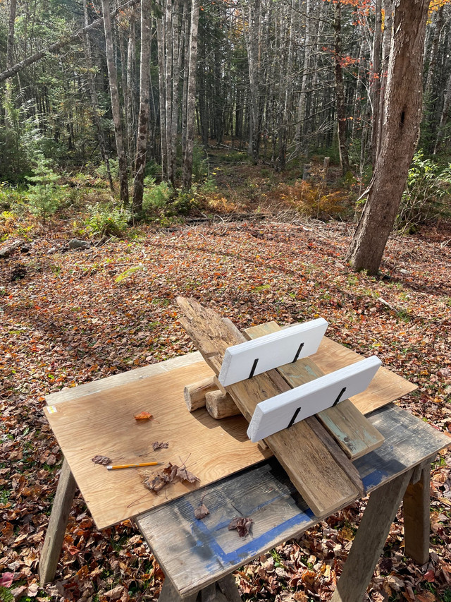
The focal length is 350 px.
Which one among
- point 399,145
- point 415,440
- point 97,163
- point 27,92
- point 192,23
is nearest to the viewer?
point 415,440

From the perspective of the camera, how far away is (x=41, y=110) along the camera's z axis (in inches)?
1041

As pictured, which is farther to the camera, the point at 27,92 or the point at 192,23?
the point at 27,92

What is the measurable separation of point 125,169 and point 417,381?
10902mm

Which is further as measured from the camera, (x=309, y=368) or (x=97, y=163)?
(x=97, y=163)

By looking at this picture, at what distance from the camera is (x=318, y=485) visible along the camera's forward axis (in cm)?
157

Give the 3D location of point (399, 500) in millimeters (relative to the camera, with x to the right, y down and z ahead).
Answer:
(1078, 1229, 2184)

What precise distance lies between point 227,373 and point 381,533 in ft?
4.99

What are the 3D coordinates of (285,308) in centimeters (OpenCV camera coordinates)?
(100, 12, 595)

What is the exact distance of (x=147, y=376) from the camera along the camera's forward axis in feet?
7.89

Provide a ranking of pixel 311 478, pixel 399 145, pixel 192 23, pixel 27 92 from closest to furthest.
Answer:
pixel 311 478, pixel 399 145, pixel 192 23, pixel 27 92

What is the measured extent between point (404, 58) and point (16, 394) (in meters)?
7.39

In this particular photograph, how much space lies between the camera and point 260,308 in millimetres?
5922

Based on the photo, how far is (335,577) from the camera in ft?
8.80

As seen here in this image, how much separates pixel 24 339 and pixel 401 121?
23.3 ft

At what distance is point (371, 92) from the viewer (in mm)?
10414

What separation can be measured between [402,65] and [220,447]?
652 cm

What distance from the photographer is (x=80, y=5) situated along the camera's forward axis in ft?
88.2

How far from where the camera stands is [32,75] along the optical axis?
2189 cm

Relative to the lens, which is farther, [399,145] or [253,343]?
[399,145]

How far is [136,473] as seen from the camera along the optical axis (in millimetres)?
1678

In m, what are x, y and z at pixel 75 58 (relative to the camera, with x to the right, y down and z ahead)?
(-8.40, -13.60, 19.81)

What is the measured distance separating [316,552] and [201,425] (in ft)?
5.83
